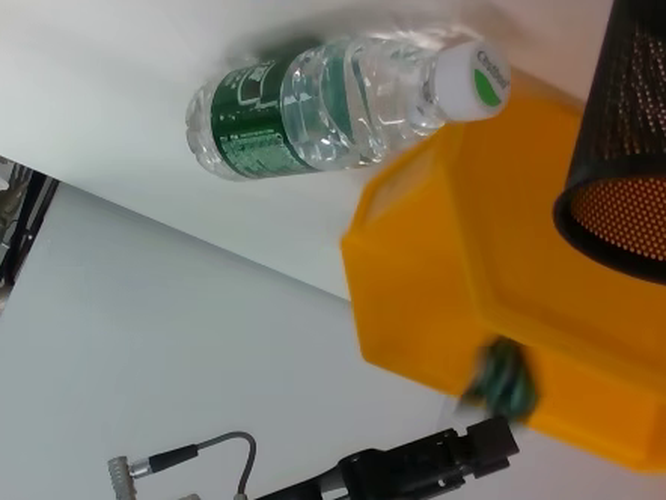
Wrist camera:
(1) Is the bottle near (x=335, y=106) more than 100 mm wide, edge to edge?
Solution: no
